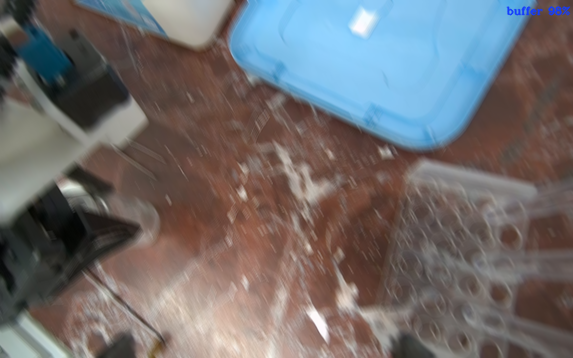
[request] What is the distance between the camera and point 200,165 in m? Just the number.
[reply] 0.275
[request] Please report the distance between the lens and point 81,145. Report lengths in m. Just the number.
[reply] 0.130
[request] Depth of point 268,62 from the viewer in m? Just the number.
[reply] 0.289
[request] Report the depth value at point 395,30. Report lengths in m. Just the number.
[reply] 0.279
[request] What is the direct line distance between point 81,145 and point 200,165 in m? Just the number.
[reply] 0.146
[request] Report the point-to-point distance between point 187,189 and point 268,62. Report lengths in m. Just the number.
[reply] 0.156
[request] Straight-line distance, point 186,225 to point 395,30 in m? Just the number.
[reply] 0.280
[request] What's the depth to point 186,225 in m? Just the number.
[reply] 0.260
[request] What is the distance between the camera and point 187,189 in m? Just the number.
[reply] 0.270
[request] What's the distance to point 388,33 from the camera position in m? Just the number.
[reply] 0.279
